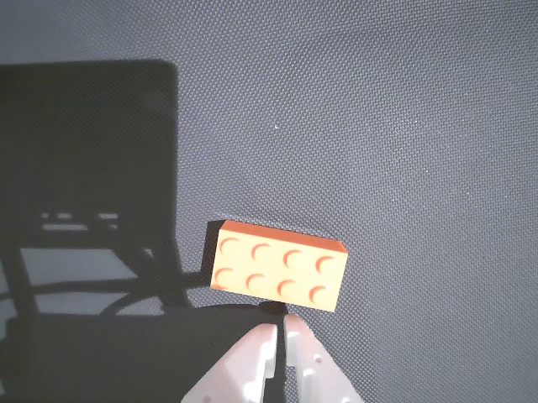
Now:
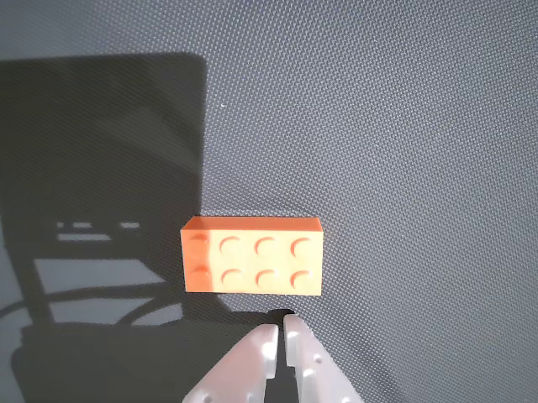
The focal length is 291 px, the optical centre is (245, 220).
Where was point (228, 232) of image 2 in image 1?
[262, 239]
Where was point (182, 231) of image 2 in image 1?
[221, 231]
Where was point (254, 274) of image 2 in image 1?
[277, 282]
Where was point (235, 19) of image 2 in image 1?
[303, 58]
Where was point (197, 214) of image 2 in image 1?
[230, 219]
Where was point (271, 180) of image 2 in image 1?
[305, 199]
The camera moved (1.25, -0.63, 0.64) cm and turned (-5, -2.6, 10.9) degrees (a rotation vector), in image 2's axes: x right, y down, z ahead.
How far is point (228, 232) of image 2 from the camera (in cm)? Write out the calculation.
Match in image 1: (262, 239)
Lens distortion: small
Corrected for the turn = (262, 239) rotated by (5, 2.6, -10.9) degrees = (276, 209)
Shift in x = 276 - 228 = 48 px
Pixels from centre = 276 - 245 = 31 px
Depth = (focal length * move right - pixels from centre * move ahead) / shift = (291 * 1.25 - 31 * 0.64) / 48 = (363.75 - 19.84) / 48 = 343.91 / 48 = 7.2 cm
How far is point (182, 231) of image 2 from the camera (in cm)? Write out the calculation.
Match in image 1: (221, 231)
Lens distortion: small
Corrected for the turn = (221, 231) rotated by (5, 2.6, -10.9) degrees = (234, 209)
Shift in x = 234 - 182 = 52 px
Pixels from centre = 234 - 245 = -11 px
Depth = (focal length * move right - pixels from centre * move ahead) / shift = (291 * 1.25 - (-11) * 0.64) / 52 = (363.75 - (-7.04)) / 52 = 370.79 / 52 = 7.1 cm
